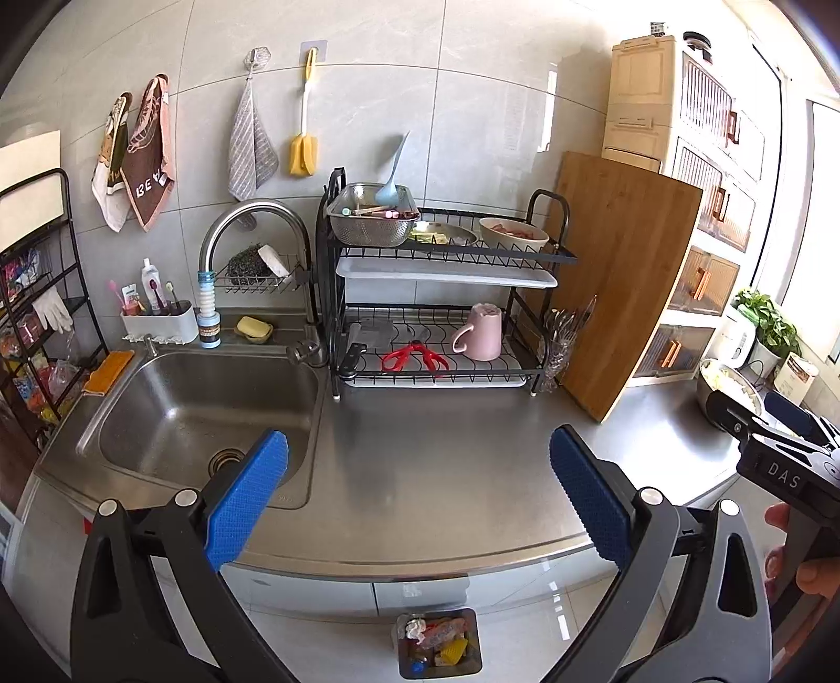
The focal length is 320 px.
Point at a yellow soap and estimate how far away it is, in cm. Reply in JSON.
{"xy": [254, 327], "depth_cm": 70.8}
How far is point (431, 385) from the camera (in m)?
0.611
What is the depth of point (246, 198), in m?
0.539
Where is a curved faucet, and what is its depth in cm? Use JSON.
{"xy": [255, 207], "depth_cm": 45.2}
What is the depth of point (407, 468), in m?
0.487
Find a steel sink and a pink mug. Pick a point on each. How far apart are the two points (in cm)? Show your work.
Steel sink: at (205, 415), depth ≈ 75.5 cm
Pink mug: at (480, 334), depth ≈ 65.4 cm
Difference in the image plane ≈ 76.8 cm
Depth difference = 75.5 − 65.4 = 10.1 cm
Straight-line distance = √(difference in the image plane² + depth difference²) = √(76.8² + 10.1²) = 77.5 cm
